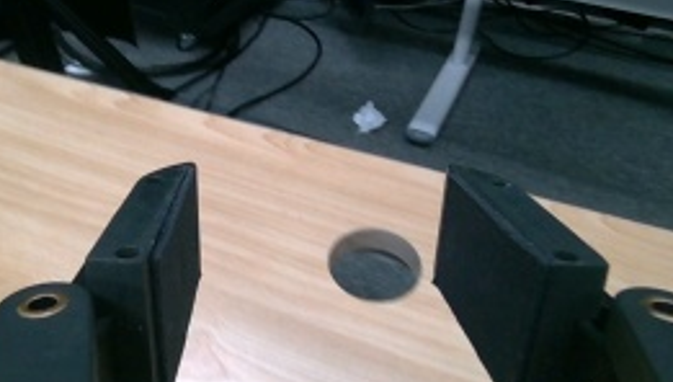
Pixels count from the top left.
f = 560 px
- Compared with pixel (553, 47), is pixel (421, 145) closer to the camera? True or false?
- true
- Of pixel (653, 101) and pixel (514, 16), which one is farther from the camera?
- pixel (514, 16)
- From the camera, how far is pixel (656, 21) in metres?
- 1.74 m
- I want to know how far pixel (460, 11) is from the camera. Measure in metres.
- 1.85 m
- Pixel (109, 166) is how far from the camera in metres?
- 0.35 m
